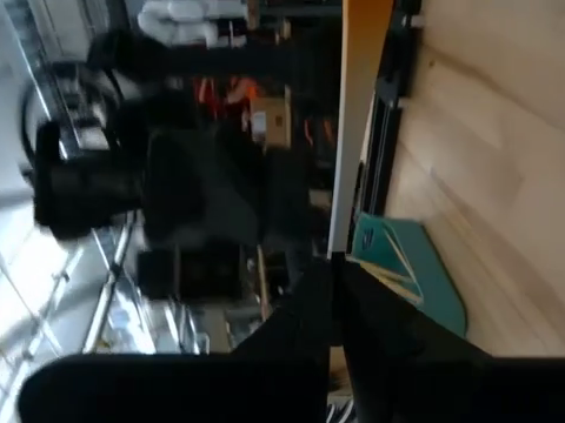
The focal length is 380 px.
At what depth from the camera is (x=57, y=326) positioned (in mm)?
3907

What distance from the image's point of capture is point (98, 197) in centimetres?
19.6

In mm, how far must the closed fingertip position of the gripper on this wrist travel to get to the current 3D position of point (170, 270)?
147

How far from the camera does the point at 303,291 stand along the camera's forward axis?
0.08 metres

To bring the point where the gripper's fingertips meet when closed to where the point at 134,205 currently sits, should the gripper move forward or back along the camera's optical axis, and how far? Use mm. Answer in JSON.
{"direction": "forward", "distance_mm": 99}

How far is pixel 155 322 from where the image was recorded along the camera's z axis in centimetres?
502.6

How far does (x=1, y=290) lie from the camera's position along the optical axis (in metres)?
3.37

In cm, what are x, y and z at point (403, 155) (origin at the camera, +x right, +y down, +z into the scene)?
(18.4, -8.5, 57.0)

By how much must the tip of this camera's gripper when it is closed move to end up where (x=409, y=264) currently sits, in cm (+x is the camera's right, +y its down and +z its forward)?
(13.7, 4.5, 34.6)

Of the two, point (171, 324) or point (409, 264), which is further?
point (171, 324)

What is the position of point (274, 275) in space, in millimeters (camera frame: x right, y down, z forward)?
(-72, 664, 3963)

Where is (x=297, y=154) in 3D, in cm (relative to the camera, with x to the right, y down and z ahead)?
(0.9, -3.2, 21.2)

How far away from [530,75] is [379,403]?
1.084 feet

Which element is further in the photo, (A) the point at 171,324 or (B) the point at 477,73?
(A) the point at 171,324

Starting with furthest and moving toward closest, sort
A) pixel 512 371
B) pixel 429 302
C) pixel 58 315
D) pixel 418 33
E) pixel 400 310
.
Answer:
pixel 58 315 → pixel 418 33 → pixel 429 302 → pixel 400 310 → pixel 512 371

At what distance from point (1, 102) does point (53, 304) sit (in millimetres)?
1935

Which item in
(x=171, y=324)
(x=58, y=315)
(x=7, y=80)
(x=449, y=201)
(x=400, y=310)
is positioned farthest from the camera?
(x=171, y=324)

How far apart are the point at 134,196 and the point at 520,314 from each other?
0.34 metres

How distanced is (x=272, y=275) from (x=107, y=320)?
6.796 ft

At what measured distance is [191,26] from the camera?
2256 mm

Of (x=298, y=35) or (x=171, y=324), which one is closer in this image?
(x=298, y=35)

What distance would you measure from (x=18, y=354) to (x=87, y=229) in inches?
164.92

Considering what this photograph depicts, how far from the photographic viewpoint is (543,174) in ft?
0.96

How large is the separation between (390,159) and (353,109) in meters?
0.56

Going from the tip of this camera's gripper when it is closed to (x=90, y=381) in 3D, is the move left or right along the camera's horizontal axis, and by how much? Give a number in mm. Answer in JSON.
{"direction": "left", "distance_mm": 34}

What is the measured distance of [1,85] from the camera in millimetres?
3501

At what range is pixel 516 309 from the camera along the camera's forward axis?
1.109 feet
